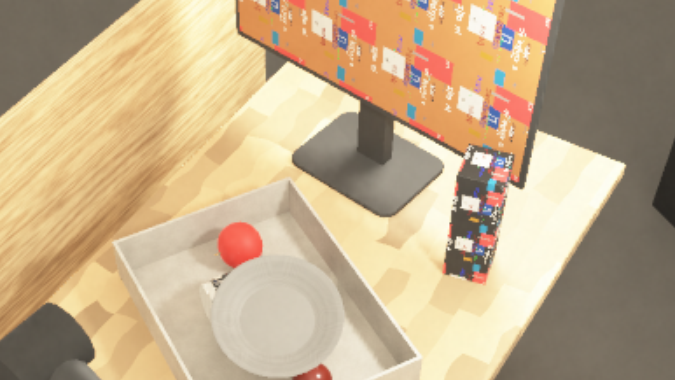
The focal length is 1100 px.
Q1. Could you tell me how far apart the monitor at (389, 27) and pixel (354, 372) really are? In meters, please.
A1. Roughly 0.51 m

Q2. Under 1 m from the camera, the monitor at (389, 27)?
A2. Nope

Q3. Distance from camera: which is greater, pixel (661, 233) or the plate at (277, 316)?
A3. Pixel (661, 233)

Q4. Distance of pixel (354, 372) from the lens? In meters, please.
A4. Roughly 1.56 m

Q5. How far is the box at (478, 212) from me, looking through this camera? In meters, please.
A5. Roughly 1.59 m

